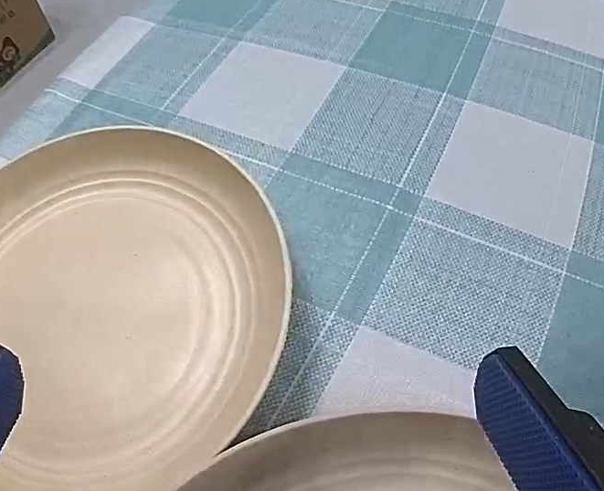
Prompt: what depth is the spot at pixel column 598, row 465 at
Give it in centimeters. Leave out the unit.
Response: 7.5

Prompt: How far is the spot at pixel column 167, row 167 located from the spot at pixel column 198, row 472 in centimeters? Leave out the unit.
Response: 15.4

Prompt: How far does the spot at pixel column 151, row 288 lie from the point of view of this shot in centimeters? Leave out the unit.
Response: 25.0

